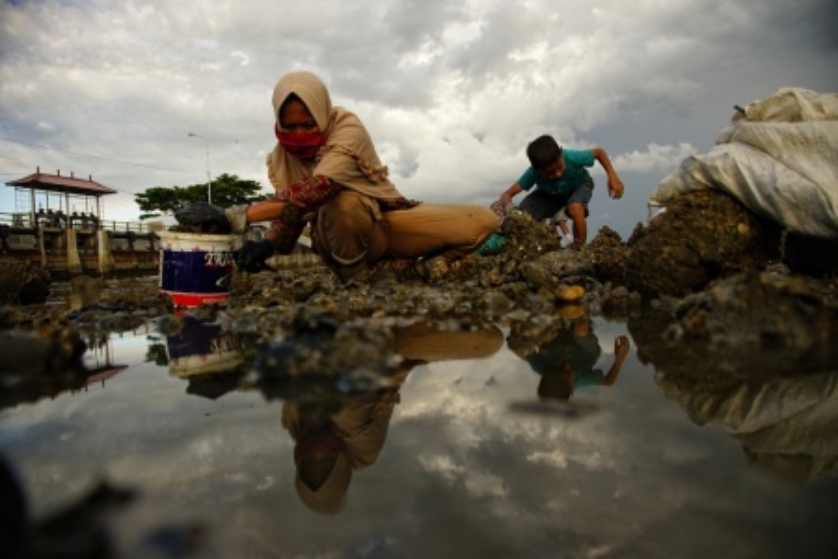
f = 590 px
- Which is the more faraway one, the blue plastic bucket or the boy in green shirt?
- the boy in green shirt
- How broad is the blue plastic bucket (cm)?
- 25 centimeters
